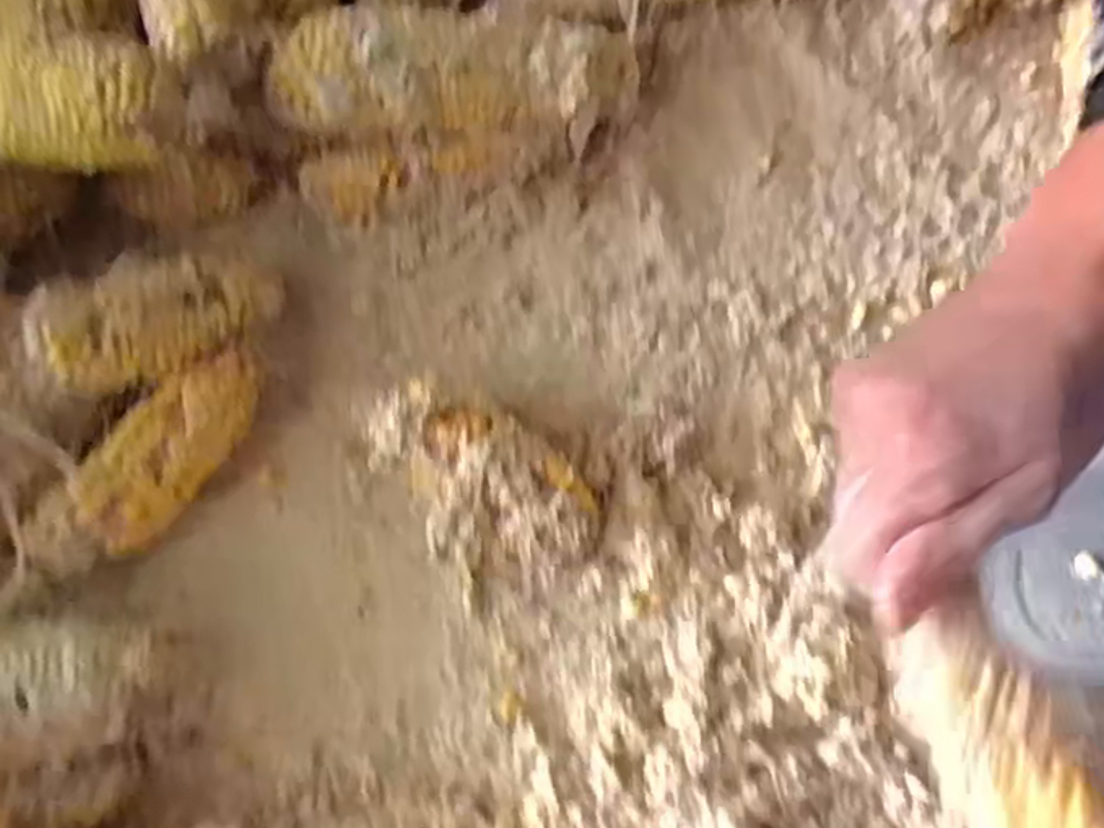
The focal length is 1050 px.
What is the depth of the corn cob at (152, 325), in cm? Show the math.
Edge pixels: (25, 357), (279, 277)
Real size ≈ 11.6 cm
Apparent size = sqrt((279 - 25)^2 + (357 - 277)^2) = 266 px
Depth = focal length * real size / apparent size = 1050 * 11.6 / 266 = 45.8 cm
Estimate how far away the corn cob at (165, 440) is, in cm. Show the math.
Edge pixels: (255, 351), (88, 536)
Real size ≈ 10.9 cm
Apparent size = sqrt((255 - 88)^2 + (536 - 351)^2) = 249 px
Depth = focal length * real size / apparent size = 1050 * 10.9 / 249 = 46.0 cm
